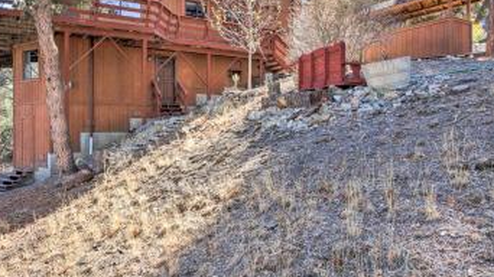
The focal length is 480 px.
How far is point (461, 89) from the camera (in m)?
8.039
